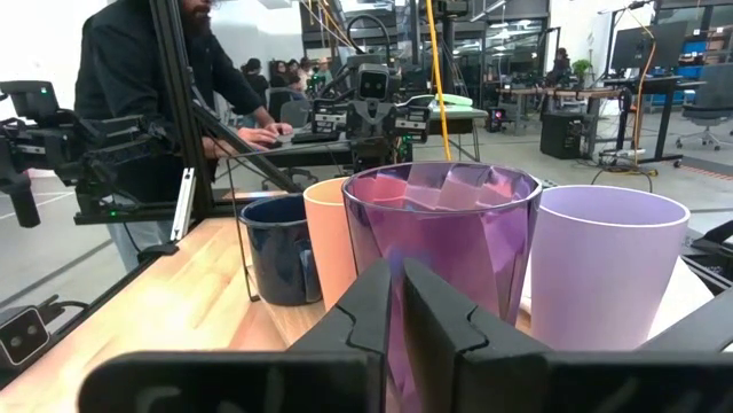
Q1. How should I move, left or right, to get my gripper in line with the purple cup at (441, 248)? Reply in plain English.
A1. Pretty sure it's right.

Q2. Project the fingertip-to-purple cup at (441, 248) vector onto the approach axis: how long is it? Reply in plain English.
A2. 0.9 inches in the pointing direction.

